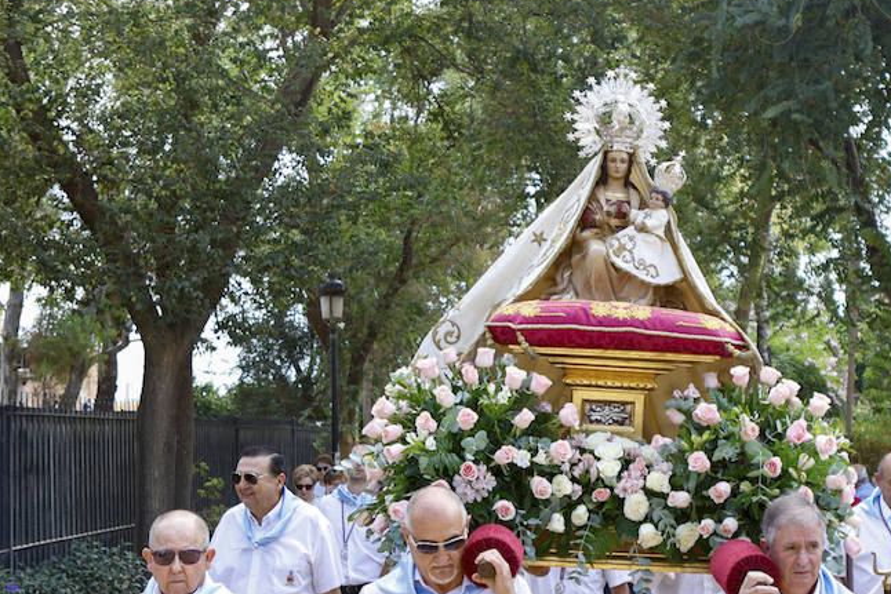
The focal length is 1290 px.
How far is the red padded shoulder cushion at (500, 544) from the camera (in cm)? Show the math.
Opposite edges: (461, 553), (524, 553)
Actual size ≈ 22.0 cm
Size in pixels = 524 − 461 = 63 px
Distance from the camera = focal length × actual size ÷ size in pixels = 1290 × 22.0 ÷ 63 = 450.5 cm
